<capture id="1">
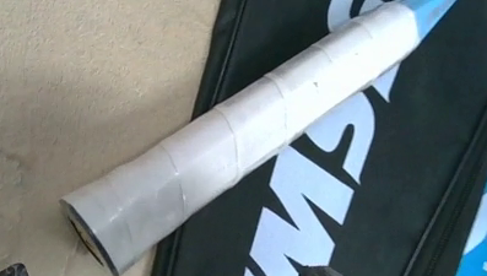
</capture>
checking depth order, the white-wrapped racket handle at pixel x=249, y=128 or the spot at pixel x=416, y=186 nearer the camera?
The white-wrapped racket handle at pixel x=249, y=128.

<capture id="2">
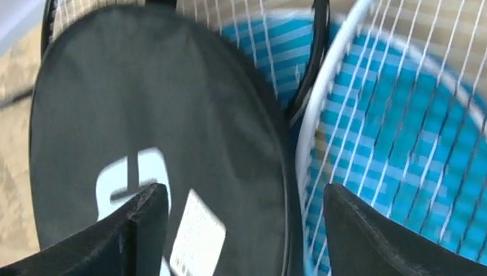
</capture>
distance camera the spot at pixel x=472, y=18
~0.188 m.

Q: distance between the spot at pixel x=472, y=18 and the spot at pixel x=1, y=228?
~0.454 m.

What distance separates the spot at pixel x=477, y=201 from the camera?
~0.181 m.

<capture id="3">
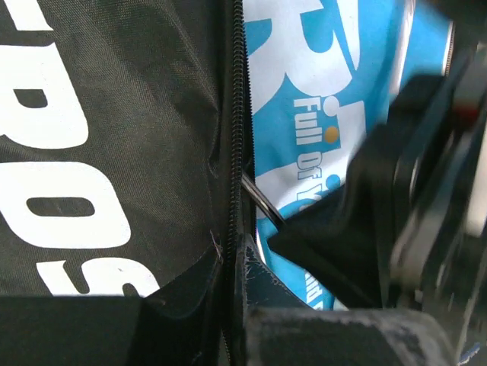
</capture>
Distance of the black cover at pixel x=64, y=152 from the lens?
~0.174 m.

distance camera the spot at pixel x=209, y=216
~0.202 m.

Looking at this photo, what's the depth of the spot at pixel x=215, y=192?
~0.193 m.

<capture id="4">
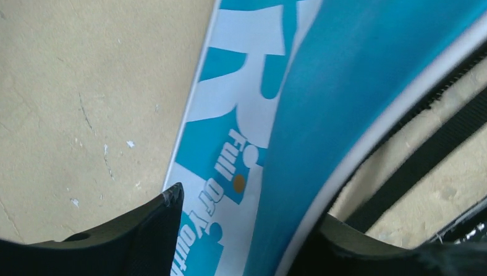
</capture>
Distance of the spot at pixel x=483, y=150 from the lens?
~0.216 m.

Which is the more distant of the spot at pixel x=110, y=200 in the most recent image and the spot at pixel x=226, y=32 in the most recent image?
The spot at pixel x=110, y=200 in the most recent image.

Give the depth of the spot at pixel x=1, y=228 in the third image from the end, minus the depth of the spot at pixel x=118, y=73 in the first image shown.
0.259 m.

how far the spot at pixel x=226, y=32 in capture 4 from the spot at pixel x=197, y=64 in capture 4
~0.034 m.

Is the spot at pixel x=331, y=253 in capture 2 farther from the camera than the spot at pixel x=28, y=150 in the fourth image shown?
No.

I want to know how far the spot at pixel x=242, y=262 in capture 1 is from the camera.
~0.209 m.

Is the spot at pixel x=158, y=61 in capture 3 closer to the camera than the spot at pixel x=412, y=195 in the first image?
Yes.

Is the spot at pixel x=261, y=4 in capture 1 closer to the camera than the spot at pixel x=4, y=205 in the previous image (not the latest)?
No.

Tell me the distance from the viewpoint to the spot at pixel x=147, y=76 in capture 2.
~0.241 m.

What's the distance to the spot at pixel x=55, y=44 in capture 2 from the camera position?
~0.280 m.

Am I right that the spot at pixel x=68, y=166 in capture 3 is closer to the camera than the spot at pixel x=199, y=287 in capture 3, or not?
No.

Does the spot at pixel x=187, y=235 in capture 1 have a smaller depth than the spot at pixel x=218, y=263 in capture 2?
Yes.

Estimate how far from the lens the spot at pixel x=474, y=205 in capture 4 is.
~0.221 m.

